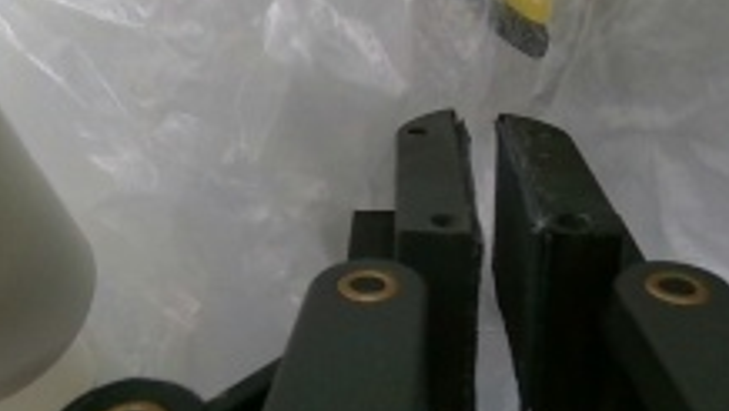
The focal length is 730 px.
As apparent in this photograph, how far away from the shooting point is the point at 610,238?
0.078 metres

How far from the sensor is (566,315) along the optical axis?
80 mm

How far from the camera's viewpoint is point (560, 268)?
0.079 m

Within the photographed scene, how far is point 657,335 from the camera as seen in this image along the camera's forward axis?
6.5 cm

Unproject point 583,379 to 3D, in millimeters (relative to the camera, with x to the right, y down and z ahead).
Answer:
(25, 20, 82)

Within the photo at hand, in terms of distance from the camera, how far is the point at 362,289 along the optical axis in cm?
7.6

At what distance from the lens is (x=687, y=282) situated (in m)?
0.074

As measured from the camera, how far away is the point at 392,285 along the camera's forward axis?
75 mm

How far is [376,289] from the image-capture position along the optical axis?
2.98 inches

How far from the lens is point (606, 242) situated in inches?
3.07

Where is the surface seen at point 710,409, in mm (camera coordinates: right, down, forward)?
(27, 16, 57)
